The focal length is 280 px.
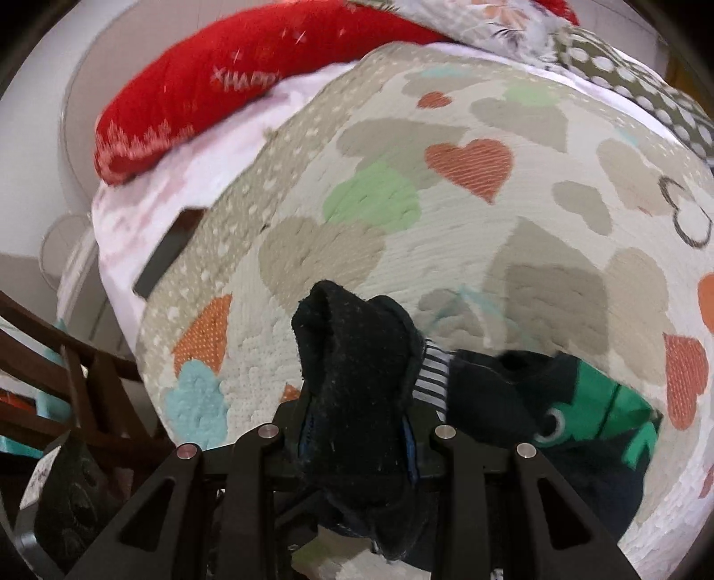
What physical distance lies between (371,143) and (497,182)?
145mm

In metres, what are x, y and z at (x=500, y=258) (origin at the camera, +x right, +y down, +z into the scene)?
(0.112, -0.037, 0.185)

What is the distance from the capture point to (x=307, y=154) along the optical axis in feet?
0.96

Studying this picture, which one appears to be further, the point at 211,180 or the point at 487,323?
the point at 211,180

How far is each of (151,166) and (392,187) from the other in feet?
2.25

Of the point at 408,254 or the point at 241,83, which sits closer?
the point at 408,254

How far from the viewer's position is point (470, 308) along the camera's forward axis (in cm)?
18.1

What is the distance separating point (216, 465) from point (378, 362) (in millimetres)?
66

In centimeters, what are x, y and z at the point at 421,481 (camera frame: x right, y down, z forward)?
(1.9, 4.9, 6.4)

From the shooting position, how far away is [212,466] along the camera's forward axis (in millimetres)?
64

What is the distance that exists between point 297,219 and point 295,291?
0.264 ft

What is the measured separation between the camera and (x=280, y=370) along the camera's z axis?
8.21 inches

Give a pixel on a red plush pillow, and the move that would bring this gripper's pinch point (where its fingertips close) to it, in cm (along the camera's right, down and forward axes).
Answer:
(214, 94), offset (-28.5, -47.4, 25.2)

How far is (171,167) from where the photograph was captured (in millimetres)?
471

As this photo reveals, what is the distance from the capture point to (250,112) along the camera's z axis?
1.433ft

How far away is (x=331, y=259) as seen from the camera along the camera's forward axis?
231 millimetres

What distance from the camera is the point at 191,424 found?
0.705 feet

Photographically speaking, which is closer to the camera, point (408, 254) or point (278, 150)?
point (408, 254)

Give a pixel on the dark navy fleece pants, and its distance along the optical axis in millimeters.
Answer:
(357, 384), 90 millimeters
